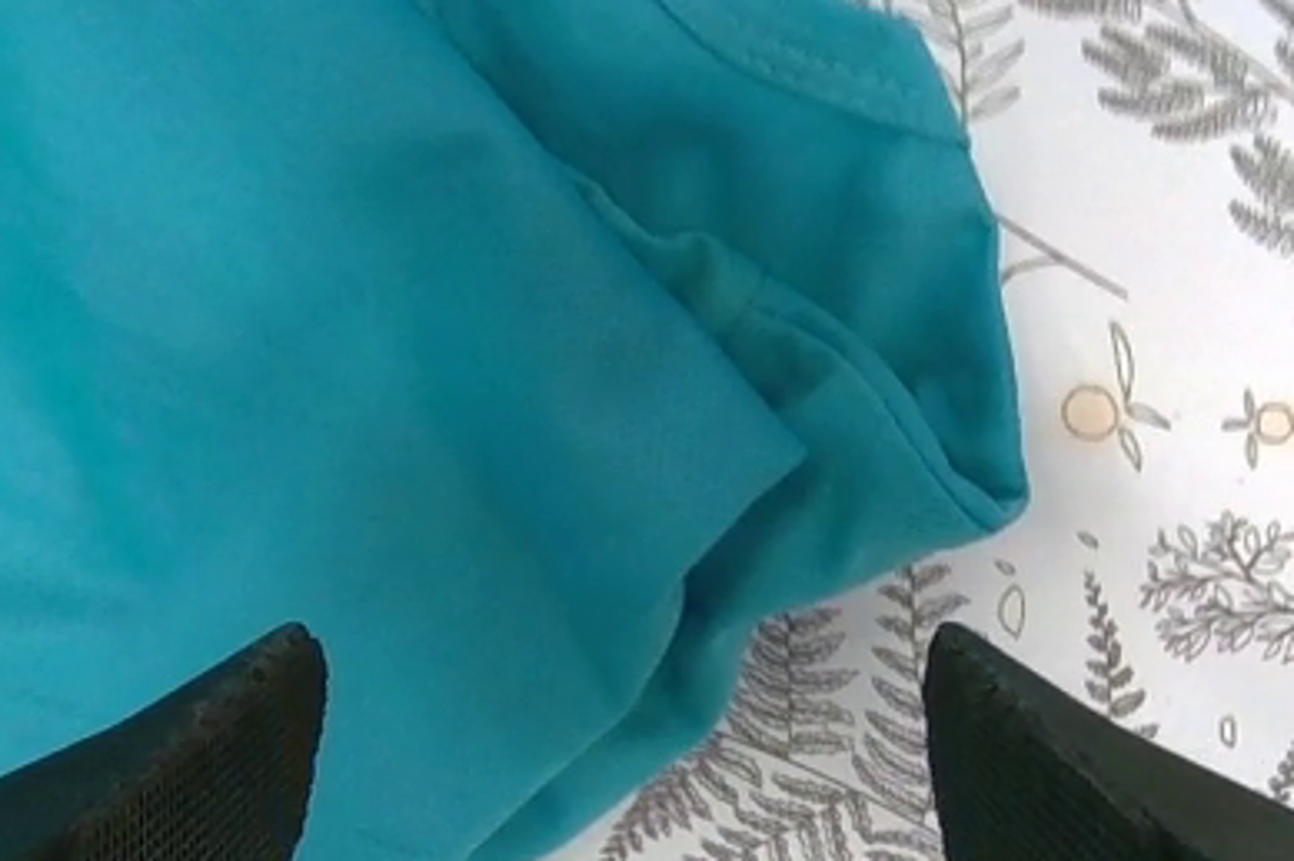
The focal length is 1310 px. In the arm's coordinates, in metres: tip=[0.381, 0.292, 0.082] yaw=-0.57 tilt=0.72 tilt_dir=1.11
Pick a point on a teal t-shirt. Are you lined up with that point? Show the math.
Teal t-shirt: pixel (64, 241)
Going straight down, the gripper lands at: (645, 584)
Offset right in the image ≈ -0.083 m
Offset up in the image ≈ 0.048 m
Image right, in the arm's axes = (cos(yaw), sin(yaw)) = (cos(-0.57), sin(-0.57)) = (0.842, -0.540)
Image up, in the arm's axes = (-sin(yaw), cos(yaw)) = (0.540, 0.842)
Move = offset right * image right + offset up * image up = -0.083 * (0.842, -0.540) + 0.048 * (0.540, 0.842) = (-0.044, 0.085) m
New position = tip + move = (0.381, 0.292) + (-0.044, 0.085) = (0.337, 0.377) m
Length of the move = sqrt((-0.044)^2 + 0.085^2) = 0.096 m
Lined up (within 0.02 m)? 0.096 >= 0.02, so no
